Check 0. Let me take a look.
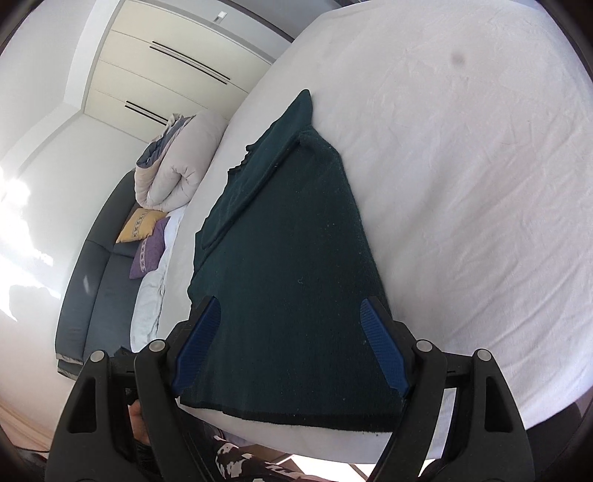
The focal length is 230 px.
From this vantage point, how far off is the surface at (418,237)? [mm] 157
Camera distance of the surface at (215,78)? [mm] 2260
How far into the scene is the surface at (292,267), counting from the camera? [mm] 259
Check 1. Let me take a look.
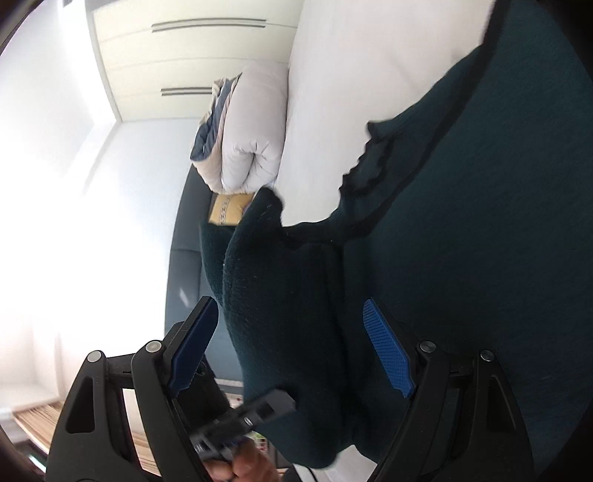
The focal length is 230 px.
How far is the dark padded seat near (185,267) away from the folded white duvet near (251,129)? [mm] 1323
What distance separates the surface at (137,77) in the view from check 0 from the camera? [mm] 1903
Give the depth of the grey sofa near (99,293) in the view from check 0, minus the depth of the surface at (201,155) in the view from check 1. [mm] 197
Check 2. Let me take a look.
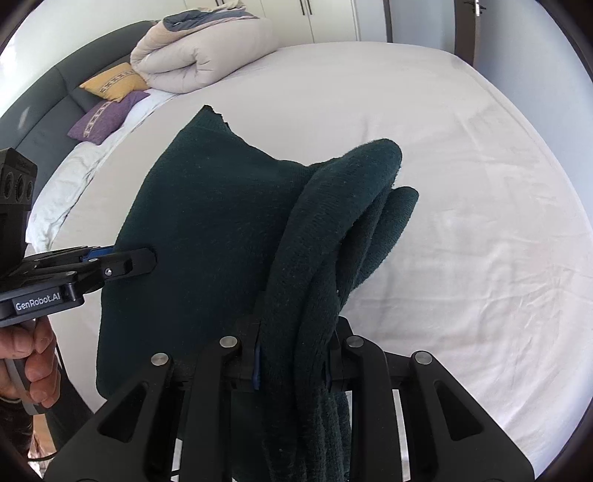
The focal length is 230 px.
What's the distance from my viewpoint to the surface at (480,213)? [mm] 263
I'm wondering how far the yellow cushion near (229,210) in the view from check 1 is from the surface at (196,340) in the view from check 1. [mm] 1599
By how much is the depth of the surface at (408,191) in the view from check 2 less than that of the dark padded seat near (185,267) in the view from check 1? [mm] 1678
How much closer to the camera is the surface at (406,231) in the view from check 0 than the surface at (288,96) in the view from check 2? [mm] 388
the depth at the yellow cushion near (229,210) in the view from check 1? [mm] 1602
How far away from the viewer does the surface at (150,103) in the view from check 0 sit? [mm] 2296
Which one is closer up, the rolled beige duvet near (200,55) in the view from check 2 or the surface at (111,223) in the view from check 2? surface at (111,223) in the view from check 2
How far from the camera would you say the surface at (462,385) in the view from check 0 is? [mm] 62
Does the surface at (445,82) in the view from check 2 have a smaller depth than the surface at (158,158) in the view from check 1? Yes.
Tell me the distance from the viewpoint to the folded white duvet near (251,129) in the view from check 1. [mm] 993
